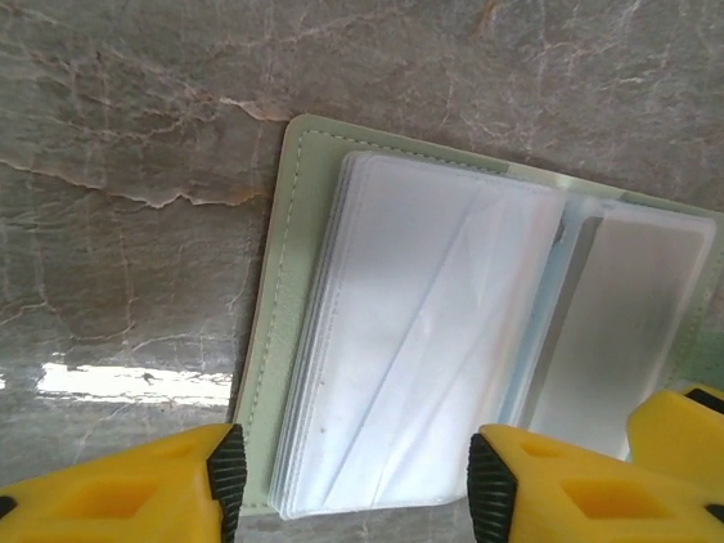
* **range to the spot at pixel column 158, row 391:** 11.8 cm
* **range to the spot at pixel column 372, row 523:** 16.0 cm
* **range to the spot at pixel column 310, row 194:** 11.6 cm
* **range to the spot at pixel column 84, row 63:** 9.0 cm
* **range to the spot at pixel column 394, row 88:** 11.5 cm
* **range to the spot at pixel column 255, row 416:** 13.0 cm
